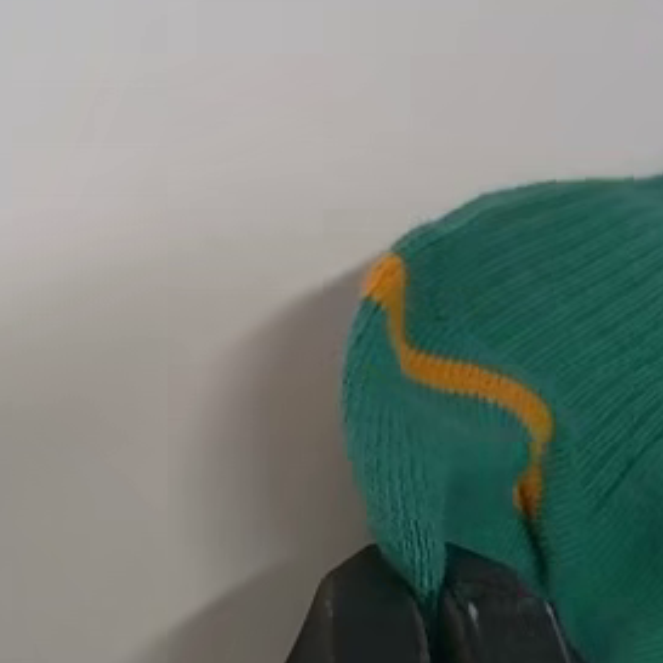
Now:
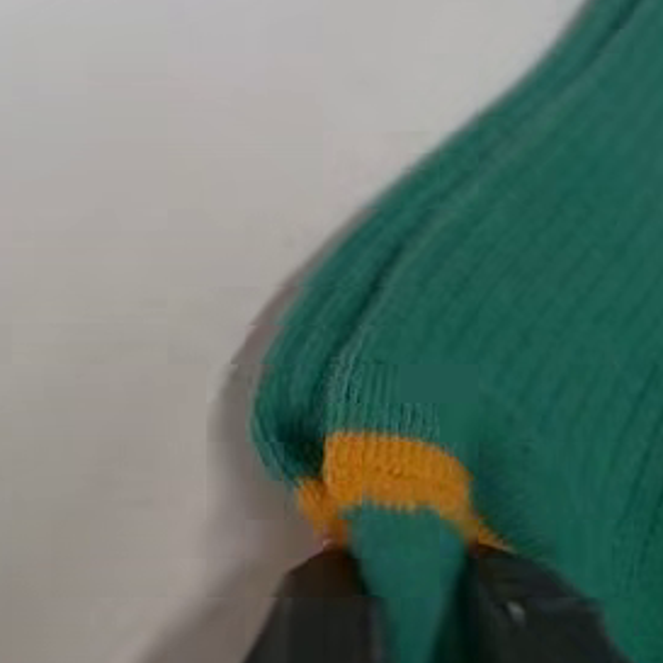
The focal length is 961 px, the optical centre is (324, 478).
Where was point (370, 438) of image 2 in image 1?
moved
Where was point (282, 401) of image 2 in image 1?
moved
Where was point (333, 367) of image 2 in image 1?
moved
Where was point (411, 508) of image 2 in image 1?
moved
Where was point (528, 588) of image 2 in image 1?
on the gripper
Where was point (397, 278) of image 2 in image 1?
moved
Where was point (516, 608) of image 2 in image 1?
on the gripper
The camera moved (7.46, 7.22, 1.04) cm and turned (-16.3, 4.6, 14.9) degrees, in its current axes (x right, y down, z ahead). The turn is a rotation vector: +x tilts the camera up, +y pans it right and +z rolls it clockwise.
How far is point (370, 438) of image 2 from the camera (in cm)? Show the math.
Match in image 1: it moved, so can't triangulate
Depth ≈ 9.5 cm
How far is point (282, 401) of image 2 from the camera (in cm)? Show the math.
Match in image 1: it moved, so can't triangulate
Depth ≈ 10.6 cm
